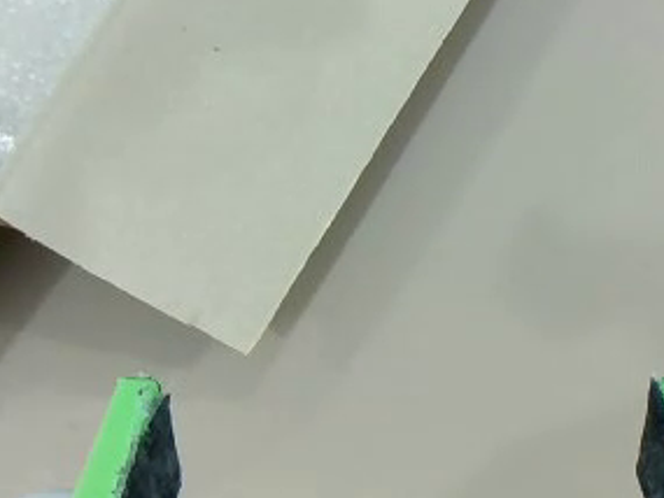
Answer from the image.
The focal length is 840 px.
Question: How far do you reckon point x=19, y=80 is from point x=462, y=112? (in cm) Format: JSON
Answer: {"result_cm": 22.2}

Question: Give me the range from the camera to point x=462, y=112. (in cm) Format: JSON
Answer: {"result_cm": 40.3}

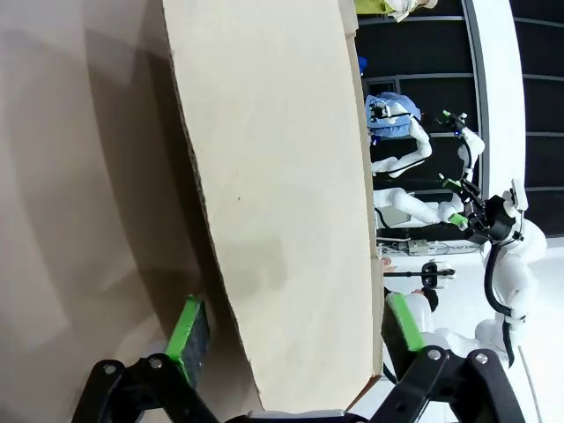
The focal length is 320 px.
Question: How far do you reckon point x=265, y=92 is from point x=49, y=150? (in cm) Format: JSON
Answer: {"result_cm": 9.4}

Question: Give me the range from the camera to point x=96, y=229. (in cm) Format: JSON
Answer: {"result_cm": 12.3}

